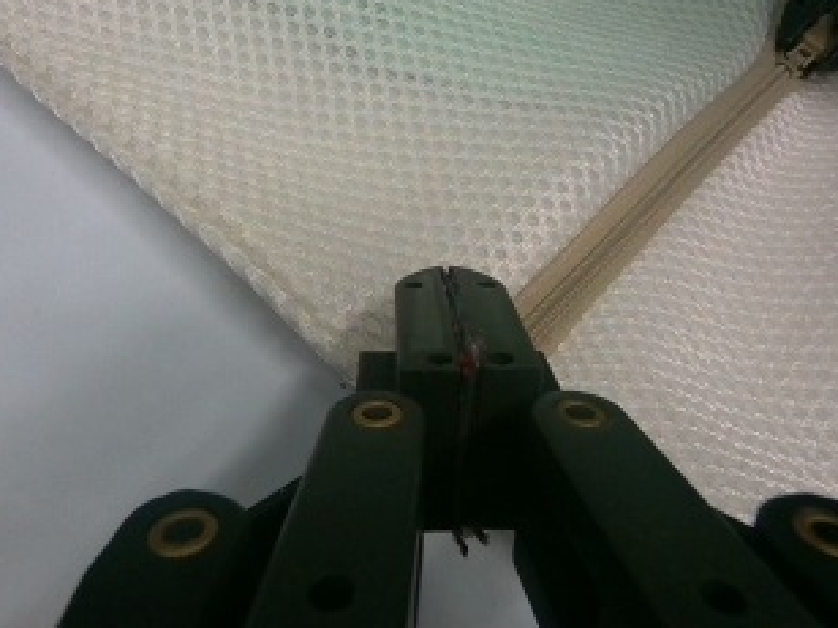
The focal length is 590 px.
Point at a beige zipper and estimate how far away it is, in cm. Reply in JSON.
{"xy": [564, 289], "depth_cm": 11.1}
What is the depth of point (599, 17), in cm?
16.8
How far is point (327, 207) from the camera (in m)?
0.117
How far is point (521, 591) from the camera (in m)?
0.095
